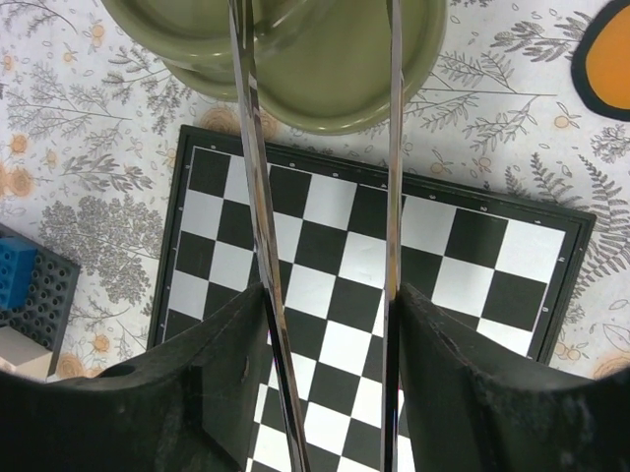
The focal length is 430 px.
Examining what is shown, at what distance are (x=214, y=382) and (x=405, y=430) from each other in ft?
0.90

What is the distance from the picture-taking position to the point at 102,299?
0.43m

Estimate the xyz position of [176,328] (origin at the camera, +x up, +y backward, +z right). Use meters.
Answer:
(-0.082, -0.376, -0.121)

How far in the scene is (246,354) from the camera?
4.37 inches

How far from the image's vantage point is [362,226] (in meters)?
0.31

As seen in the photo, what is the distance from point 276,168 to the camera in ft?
1.09

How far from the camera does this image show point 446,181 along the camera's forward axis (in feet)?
0.95

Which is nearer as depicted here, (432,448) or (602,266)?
(432,448)

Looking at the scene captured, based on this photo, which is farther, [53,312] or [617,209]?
[53,312]

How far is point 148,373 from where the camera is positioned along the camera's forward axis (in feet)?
0.24

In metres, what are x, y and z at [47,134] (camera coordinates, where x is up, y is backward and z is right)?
(0.101, -0.431, -0.265)

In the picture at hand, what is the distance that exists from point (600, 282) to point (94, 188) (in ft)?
1.44

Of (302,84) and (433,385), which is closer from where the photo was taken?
(433,385)

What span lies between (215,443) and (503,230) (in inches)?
9.91

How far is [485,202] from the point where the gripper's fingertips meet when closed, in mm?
180

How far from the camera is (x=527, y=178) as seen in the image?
11.53 inches

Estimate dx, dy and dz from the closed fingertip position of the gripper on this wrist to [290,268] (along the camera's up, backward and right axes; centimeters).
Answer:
(-0.6, -18.6, -2.4)

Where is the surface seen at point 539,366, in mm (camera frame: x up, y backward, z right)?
(-24, -75, 41)

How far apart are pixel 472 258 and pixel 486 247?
12 millimetres

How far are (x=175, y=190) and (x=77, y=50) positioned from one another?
0.592ft

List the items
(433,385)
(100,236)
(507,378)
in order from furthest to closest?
1. (100,236)
2. (433,385)
3. (507,378)

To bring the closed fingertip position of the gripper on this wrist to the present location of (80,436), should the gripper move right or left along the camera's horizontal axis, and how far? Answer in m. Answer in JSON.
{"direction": "left", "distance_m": 0.031}

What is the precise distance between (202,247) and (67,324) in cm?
20.0

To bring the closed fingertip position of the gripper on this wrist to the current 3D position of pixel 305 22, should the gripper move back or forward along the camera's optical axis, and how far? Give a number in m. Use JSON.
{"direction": "forward", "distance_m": 0.045}

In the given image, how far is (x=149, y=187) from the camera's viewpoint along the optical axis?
0.40 meters

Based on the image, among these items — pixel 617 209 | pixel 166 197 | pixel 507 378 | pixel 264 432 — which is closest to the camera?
pixel 507 378

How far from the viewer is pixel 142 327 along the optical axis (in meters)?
0.41
